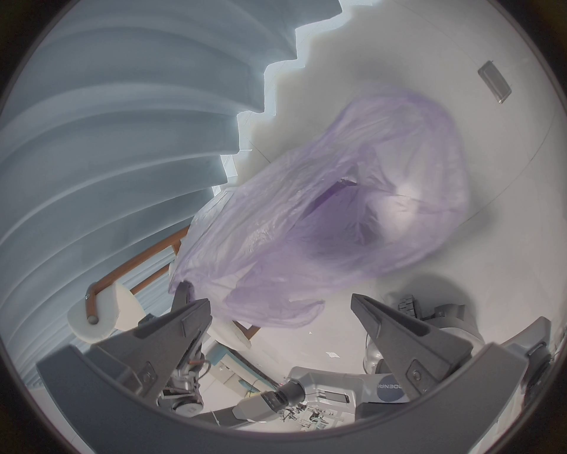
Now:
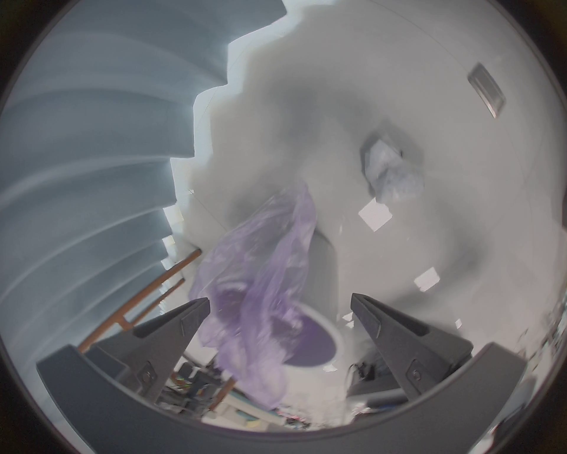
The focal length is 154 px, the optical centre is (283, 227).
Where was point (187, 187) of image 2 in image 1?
[250, 139]
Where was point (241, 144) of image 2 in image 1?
[305, 104]
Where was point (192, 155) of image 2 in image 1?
[262, 111]
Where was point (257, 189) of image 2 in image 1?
[315, 139]
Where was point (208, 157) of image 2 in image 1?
[273, 114]
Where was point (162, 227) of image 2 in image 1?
[219, 174]
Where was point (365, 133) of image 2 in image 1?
[398, 103]
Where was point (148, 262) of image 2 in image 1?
[198, 206]
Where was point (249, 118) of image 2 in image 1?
[312, 86]
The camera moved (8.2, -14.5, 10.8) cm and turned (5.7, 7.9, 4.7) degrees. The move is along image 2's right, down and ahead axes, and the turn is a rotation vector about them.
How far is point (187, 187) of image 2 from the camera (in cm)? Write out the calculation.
Match in image 1: (250, 139)
Lens distortion: too large to triangulate
Depth ≈ 47.4 cm
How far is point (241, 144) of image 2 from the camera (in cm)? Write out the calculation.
Match in image 1: (305, 104)
Lens distortion: too large to triangulate
Depth ≈ 34.4 cm
